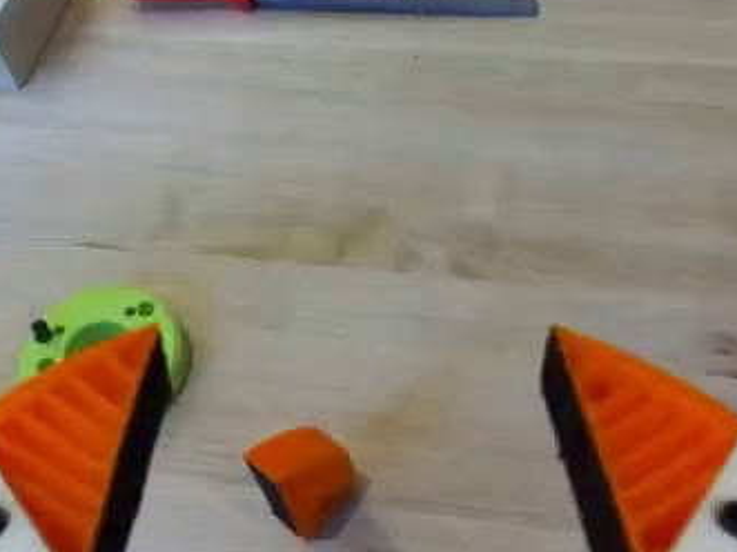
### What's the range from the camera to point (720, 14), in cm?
57.3 centimeters

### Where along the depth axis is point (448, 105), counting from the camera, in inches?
21.4 inches

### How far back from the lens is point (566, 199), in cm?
49.7 centimeters

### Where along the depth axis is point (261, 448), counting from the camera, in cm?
33.1 centimeters

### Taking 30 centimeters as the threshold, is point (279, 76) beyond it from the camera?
yes

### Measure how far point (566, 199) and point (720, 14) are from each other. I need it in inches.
7.7 inches

